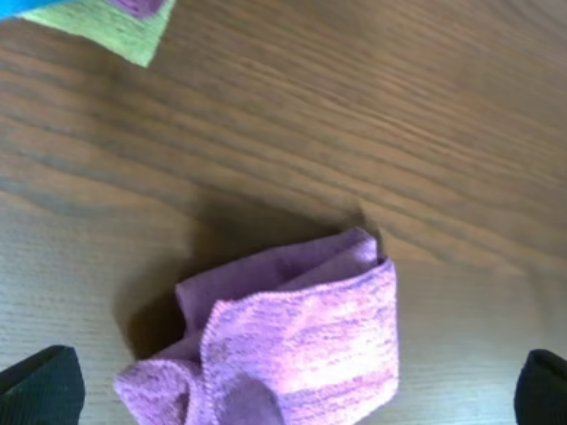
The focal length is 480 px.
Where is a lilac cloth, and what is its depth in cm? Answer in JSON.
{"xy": [279, 370], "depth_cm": 24.5}
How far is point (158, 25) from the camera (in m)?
0.22
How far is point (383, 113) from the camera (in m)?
0.31
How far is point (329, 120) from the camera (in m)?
0.29
